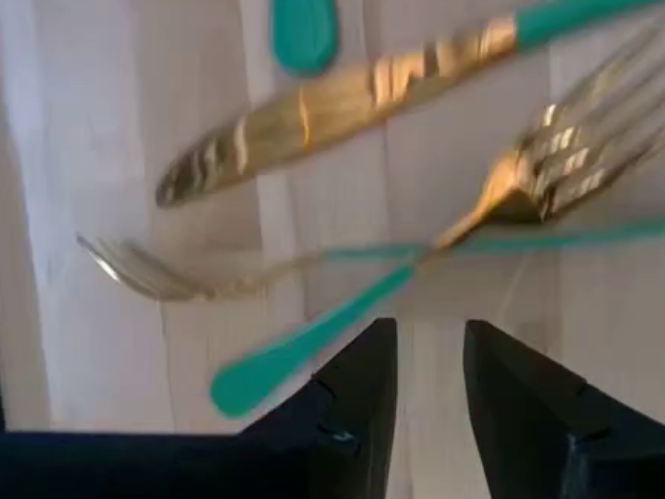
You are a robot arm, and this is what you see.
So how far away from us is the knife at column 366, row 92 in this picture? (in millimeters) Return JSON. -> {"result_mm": 147}
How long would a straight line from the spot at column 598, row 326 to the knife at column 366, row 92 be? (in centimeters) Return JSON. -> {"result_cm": 9.2}
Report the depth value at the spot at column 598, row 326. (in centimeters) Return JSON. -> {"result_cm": 12.7}
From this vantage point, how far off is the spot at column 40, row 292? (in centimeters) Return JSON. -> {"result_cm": 21.5}
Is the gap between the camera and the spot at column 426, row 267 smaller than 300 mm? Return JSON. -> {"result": true}
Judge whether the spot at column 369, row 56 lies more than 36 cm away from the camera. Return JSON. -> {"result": false}
